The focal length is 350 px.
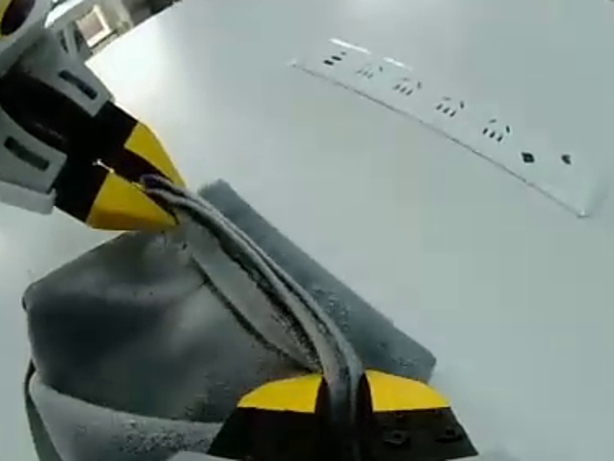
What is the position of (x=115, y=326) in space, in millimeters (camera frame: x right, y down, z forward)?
(-103, 51, 160)

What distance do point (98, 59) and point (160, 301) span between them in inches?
21.73

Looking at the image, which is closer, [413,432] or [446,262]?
[413,432]

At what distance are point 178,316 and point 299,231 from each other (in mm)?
87

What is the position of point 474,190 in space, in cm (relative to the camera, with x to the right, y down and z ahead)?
(10.5, -2.5, 19.8)

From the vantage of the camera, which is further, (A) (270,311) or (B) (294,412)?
(A) (270,311)

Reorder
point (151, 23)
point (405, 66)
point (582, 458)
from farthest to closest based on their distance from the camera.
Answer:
point (151, 23)
point (405, 66)
point (582, 458)

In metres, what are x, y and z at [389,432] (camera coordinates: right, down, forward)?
(0.019, 0.050, 0.073)

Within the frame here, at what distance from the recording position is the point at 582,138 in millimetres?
202

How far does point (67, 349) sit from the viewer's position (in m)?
0.149

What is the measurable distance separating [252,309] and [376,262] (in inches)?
2.92

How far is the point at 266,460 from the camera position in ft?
0.208

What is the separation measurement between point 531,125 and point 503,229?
107 millimetres

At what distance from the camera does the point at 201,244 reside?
0.574 feet

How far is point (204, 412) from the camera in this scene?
131 mm

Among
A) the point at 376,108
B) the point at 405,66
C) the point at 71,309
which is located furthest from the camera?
the point at 405,66

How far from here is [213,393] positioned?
136 mm

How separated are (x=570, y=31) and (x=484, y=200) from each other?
0.339 metres

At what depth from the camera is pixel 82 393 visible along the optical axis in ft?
0.463

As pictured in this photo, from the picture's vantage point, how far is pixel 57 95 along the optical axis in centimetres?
13.4

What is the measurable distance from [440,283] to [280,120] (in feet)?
0.580

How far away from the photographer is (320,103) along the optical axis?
10.62 inches

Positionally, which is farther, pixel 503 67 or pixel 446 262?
pixel 503 67
